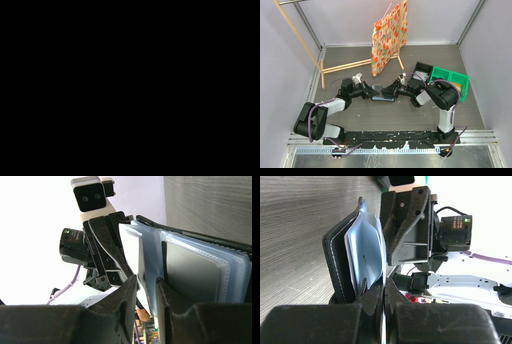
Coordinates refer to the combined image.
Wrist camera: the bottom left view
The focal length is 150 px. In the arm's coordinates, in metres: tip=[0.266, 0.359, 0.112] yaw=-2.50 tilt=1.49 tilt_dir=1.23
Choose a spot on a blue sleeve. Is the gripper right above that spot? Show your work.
Blue sleeve: pixel (151, 262)
Going straight down, the gripper lands at: (248, 268)
Error right in the picture: about -0.014 m
Error up in the picture: about 0.022 m
Picture right, in the arm's axes = (cos(yaw), sin(yaw)) = (cos(-2.50), sin(-2.50)) = (-0.801, -0.598)
Picture up, in the arm's axes = (-sin(yaw), cos(yaw)) = (0.598, -0.801)
Move = error right * picture right + error up * picture up = -0.014 * (-0.801, -0.598) + 0.022 * (0.598, -0.801) = (0.024, -0.009) m
Goal = tip + move = (0.266, 0.359) + (0.024, -0.009) = (0.290, 0.350) m
Distance to move = sqrt(0.024^2 + (-0.009)^2) = 0.026 m
Lined up (within 0.02 m)? 0.026 >= 0.02, so no
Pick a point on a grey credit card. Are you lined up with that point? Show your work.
Grey credit card: pixel (191, 272)
Going straight down, the gripper lands at: (248, 268)
Error right in the picture: about -0.002 m
Error up in the picture: about 0.060 m (measured parallel to the ground, though from here the point appears below the landing spot)
Picture right, in the arm's axes = (cos(yaw), sin(yaw)) = (cos(-2.50), sin(-2.50)) = (-0.801, -0.598)
Picture up, in the arm's axes = (-sin(yaw), cos(yaw)) = (0.598, -0.801)
Move = error right * picture right + error up * picture up = -0.002 * (-0.801, -0.598) + 0.060 * (0.598, -0.801) = (0.037, -0.047) m
Goal = tip + move = (0.266, 0.359) + (0.037, -0.047) = (0.303, 0.312) m
Distance to move = sqrt(0.037^2 + (-0.047)^2) = 0.060 m
Lined up (within 0.02 m)? 0.060 >= 0.02, so no
